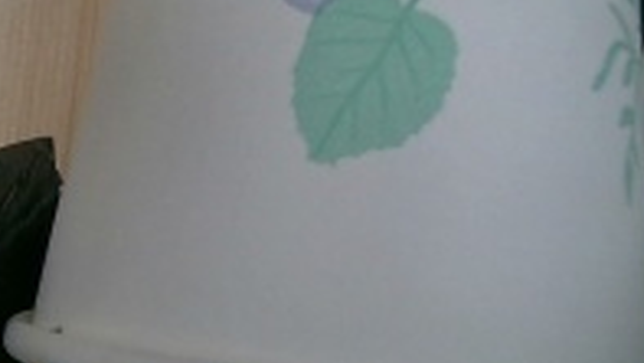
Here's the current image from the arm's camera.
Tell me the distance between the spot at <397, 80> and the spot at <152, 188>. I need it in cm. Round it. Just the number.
2
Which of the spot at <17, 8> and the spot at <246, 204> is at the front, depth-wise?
spot at <246, 204>
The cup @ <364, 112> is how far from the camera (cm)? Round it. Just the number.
5
